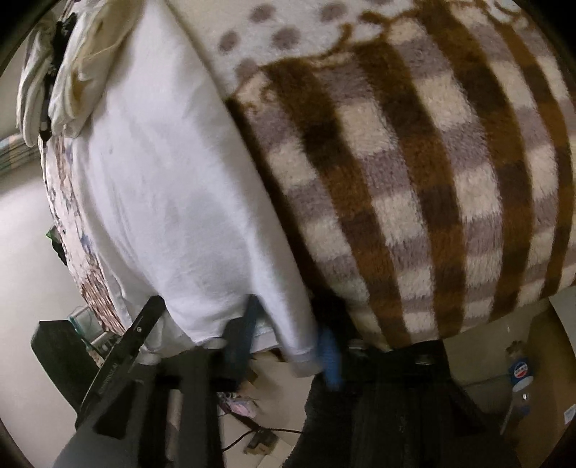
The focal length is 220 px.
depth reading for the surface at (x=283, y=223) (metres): 0.100
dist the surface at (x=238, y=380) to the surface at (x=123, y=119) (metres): 0.171
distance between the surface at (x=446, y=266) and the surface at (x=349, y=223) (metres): 0.046
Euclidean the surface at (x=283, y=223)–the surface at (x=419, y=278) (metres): 0.065
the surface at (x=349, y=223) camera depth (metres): 0.086
